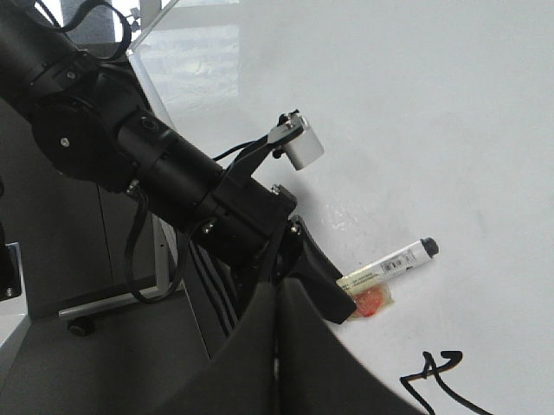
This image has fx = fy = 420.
Roughly how long would you say the marker is?
=> about 7.6 cm
How far should the jaws open to grab the marker?
=> about 1.6 cm
